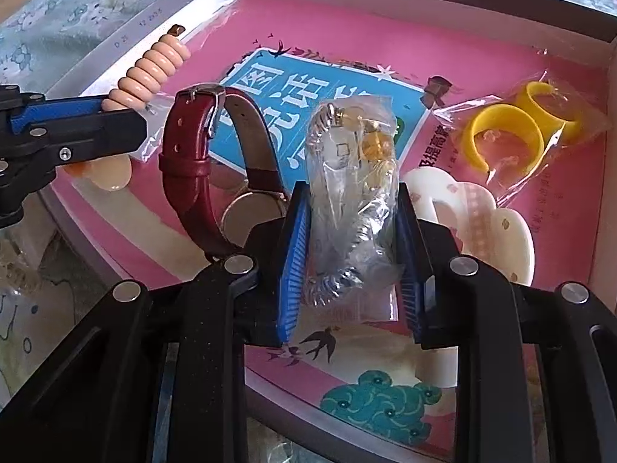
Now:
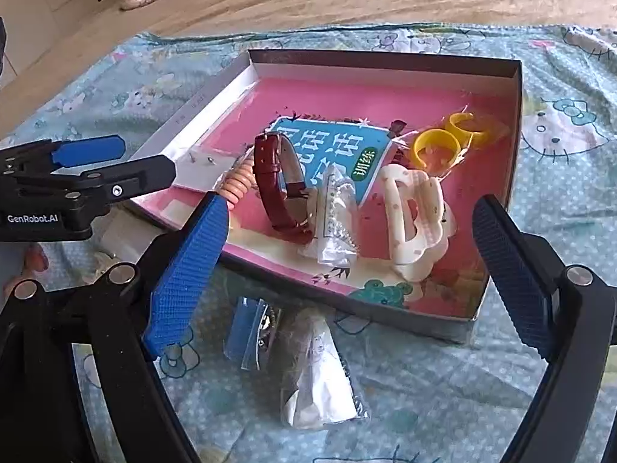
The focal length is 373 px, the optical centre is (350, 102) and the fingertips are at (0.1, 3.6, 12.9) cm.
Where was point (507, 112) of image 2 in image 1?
[599, 93]
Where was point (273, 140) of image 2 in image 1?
[207, 103]
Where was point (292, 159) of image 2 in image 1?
[255, 125]
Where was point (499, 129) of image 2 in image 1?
[594, 121]
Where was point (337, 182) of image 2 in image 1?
[334, 168]
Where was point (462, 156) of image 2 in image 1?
[544, 158]
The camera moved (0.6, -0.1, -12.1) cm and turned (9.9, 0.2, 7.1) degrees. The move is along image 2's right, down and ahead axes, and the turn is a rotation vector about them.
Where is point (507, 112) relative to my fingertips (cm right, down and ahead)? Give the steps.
In image 1: (599, 93)
Lens distortion: too large to triangulate
Estimated depth ≈ 29.5 cm
Right of the camera ≈ 13.3 cm
Down from the camera ≈ 0.9 cm
From the fingertips = (right, down, depth) - fingertips = (13.3, 0.9, 29.5) - (0.1, 3.6, 12.9) = (13.2, -2.7, 16.6) cm
Is that point where the fingertips would close? no
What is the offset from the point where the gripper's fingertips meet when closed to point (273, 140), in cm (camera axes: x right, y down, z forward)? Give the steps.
In image 1: (207, 103)
Lens distortion: small
Without the rotation = (207, 103) rotated by (-9.9, -0.2, -7.1) degrees = (208, 186)
Disparity in x = 208 - 273 = -65 px
Pixels from centre = 208 - 350 = -142 px
Depth = (focal length × move right - pixels from centre × move ahead) / disparity = (373 × 0.6 - (-142) × (-12.1)) / (-65) = (223.8 - 1718.2) / (-65) = -1494.4 / (-65) = 23.0 cm
Right of the camera = (x - centre x) × depth / focal length = (273 - 350) × 23.0 / 373 = -4.7 cm
Down from the camera = (y - centre y) × depth / focal length = (140 - 102) × 23.0 / 373 = 2.3 cm
From the fingertips = (right, down, depth) - fingertips = (-4.7, 2.3, 23.0) - (0.1, 3.6, 12.9) = (-4.8, -1.3, 10.1) cm
Is that point where the fingertips would close? no
